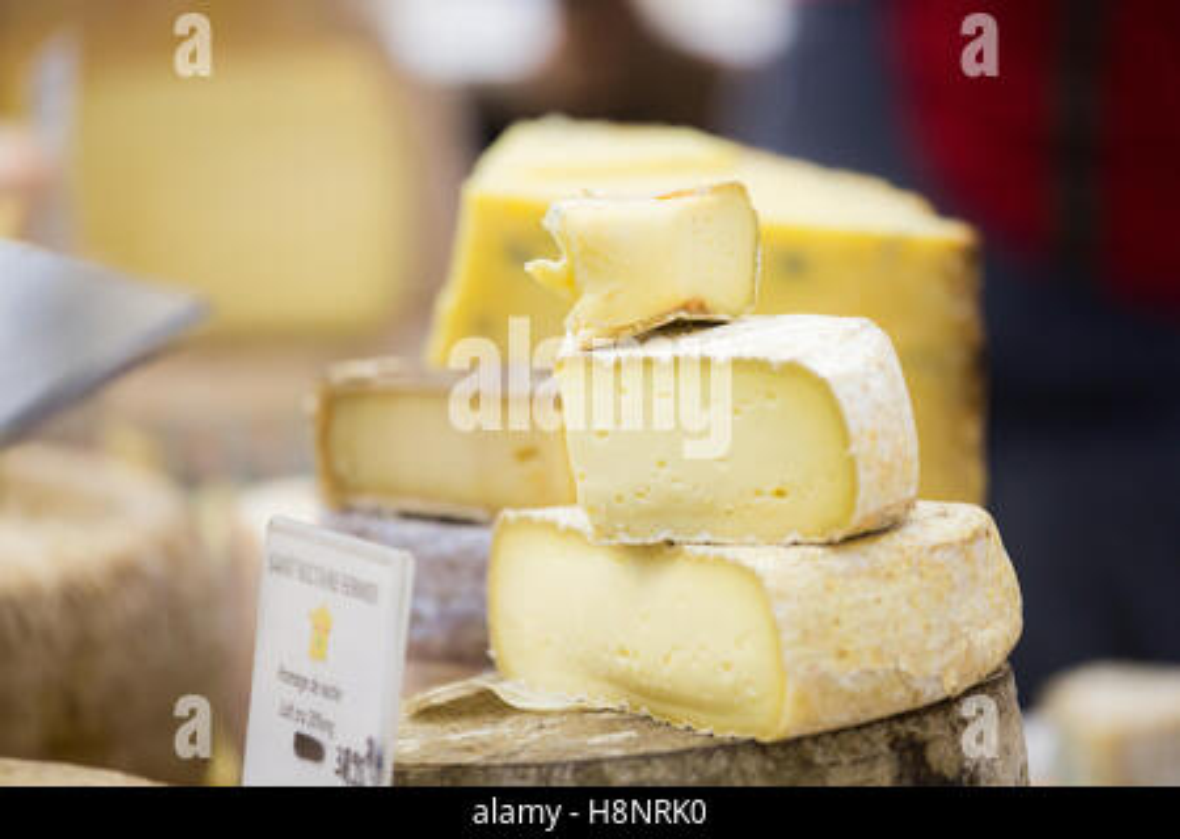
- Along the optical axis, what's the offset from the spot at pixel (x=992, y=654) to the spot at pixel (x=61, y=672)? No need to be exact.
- 0.28 m.
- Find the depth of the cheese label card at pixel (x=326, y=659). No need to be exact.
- 0.67 m.
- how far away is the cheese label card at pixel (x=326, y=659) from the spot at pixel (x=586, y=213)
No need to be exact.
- 0.15 m.
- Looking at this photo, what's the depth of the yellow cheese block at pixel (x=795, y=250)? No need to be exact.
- 0.86 m.
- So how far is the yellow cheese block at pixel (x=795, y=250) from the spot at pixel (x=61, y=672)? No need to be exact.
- 0.37 m.
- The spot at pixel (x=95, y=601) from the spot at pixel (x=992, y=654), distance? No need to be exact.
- 0.45 m.
